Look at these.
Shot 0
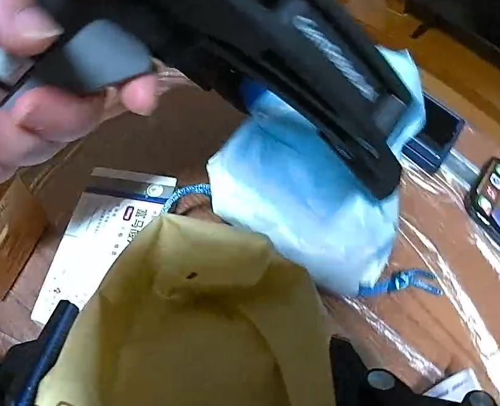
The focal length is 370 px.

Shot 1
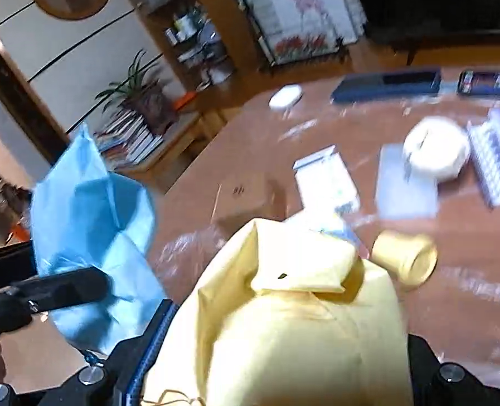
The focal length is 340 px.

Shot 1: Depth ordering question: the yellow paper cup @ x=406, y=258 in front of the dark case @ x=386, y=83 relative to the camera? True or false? true
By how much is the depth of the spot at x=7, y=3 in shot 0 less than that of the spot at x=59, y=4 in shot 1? 1456 millimetres
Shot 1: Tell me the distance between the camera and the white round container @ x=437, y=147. 247 millimetres
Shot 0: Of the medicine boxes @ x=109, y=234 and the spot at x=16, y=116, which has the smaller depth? the spot at x=16, y=116
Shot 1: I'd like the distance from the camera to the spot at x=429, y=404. 61 millimetres
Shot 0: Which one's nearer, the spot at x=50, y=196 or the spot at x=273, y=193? the spot at x=273, y=193
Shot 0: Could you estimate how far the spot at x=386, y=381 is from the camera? 78 millimetres
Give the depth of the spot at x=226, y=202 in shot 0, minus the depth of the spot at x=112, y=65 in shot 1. -1610 millimetres
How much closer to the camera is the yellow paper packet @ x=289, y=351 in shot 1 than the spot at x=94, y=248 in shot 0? 119 millimetres
